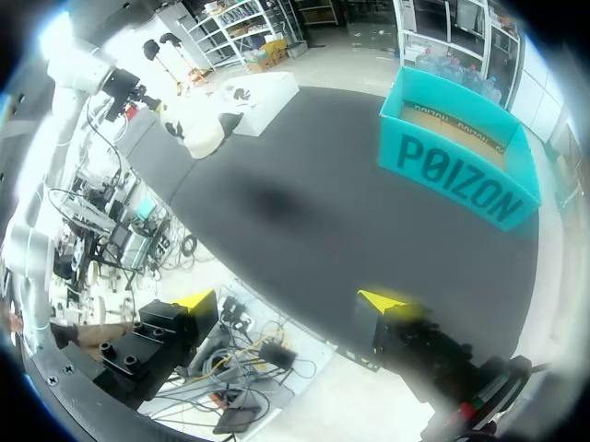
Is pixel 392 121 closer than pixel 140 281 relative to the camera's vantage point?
Yes

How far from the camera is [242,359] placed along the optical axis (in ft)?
2.969

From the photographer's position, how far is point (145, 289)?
1.589 metres

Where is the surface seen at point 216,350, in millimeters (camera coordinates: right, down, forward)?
(-439, 770, 933)

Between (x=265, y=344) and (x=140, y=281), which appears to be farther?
(x=140, y=281)

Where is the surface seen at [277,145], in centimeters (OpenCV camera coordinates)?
(-3.3, -23.3, 55.5)

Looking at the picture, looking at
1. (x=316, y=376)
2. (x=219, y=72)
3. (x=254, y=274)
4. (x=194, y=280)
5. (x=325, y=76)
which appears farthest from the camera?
(x=219, y=72)

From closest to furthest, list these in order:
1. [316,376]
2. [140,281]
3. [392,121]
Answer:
[392,121], [316,376], [140,281]

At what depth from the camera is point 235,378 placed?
2.725 feet

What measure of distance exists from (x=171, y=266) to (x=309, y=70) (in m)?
2.969

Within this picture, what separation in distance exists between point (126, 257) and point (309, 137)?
2.038 meters

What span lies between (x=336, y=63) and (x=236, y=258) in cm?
293.0

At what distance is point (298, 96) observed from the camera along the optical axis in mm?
631

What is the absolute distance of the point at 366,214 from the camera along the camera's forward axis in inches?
15.55

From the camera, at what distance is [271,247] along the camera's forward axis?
1.442 feet

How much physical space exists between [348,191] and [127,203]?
11.481ft

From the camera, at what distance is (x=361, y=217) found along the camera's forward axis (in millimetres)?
395

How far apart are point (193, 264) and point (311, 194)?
138.5 cm

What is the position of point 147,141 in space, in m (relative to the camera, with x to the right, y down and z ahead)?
(-1.062, -0.617, 1.087)

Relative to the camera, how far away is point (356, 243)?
14.99 inches

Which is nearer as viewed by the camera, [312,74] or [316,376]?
[316,376]

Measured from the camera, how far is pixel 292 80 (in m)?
0.596

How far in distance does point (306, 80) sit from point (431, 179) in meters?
2.421
